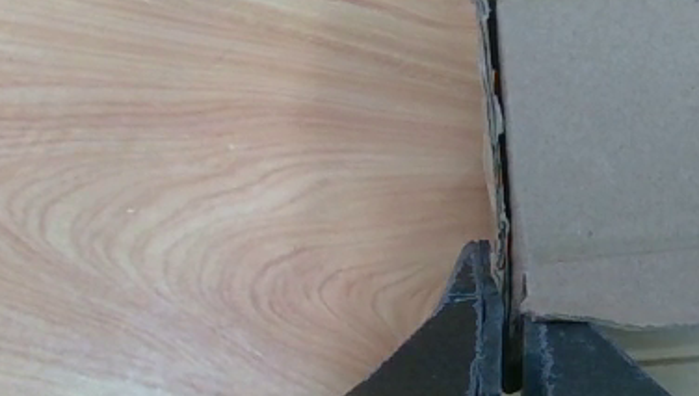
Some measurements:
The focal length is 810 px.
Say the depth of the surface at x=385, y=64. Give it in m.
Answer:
~0.222 m.
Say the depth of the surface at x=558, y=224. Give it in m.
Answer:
~0.109 m.
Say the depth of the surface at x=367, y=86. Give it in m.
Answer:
~0.221 m.
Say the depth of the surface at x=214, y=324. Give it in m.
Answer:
~0.208 m.
